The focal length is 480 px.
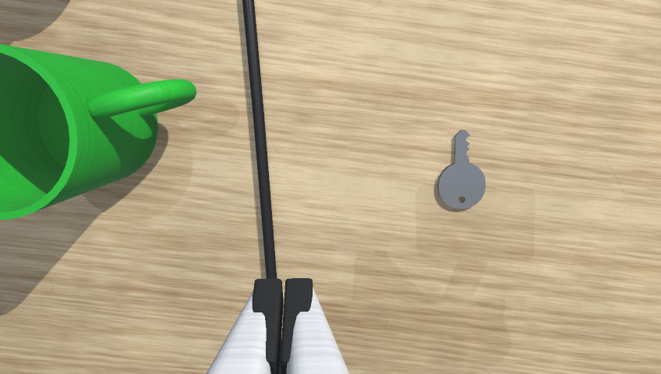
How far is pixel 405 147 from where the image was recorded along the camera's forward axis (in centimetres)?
27.4

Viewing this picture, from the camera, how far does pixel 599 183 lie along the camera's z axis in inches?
10.95

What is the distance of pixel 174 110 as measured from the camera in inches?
10.60

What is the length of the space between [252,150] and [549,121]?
17.0 centimetres

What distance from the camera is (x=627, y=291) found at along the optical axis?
0.290 meters

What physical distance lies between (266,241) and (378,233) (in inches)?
2.60

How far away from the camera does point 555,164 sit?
0.276 metres

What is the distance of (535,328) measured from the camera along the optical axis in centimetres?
29.4

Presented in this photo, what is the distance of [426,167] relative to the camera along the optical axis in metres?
0.276

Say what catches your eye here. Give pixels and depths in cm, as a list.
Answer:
- key [461, 178]: 27.4 cm
- mug [90, 133]: 19.4 cm

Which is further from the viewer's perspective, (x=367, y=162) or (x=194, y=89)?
(x=367, y=162)

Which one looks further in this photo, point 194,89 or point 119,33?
point 119,33

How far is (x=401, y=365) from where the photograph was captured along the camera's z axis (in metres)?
0.298

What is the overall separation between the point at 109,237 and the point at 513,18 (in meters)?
0.262

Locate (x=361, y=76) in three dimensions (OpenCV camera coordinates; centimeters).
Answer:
(1.7, -6.2, 26.7)

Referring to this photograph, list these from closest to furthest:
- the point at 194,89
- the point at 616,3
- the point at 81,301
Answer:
1. the point at 194,89
2. the point at 616,3
3. the point at 81,301

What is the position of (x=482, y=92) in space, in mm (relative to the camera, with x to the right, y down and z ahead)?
(85, -53, 268)

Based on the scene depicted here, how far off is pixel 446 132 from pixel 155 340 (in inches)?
8.49
